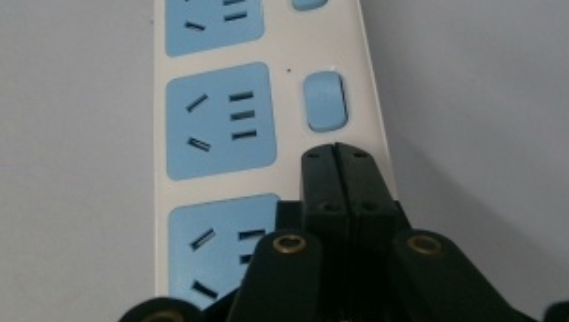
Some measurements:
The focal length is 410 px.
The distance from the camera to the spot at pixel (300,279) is 2.5 inches.
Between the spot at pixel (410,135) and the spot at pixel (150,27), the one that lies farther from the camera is the spot at pixel (150,27).
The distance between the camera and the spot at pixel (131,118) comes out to 6.5 inches.
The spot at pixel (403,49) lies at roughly 5.8 inches from the camera.
